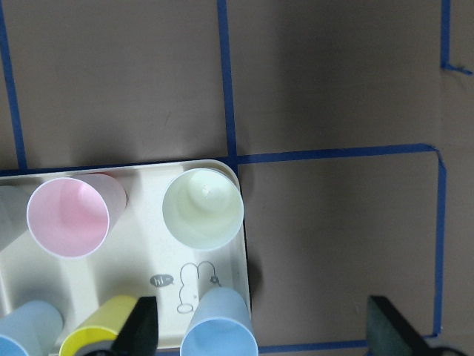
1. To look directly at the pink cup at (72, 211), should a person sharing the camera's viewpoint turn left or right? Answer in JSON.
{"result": "left"}
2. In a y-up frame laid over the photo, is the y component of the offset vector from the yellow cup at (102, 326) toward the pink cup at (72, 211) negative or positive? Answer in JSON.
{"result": "positive"}
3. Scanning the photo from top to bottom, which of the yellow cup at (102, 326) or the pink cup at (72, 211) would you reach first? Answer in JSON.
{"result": "the pink cup"}
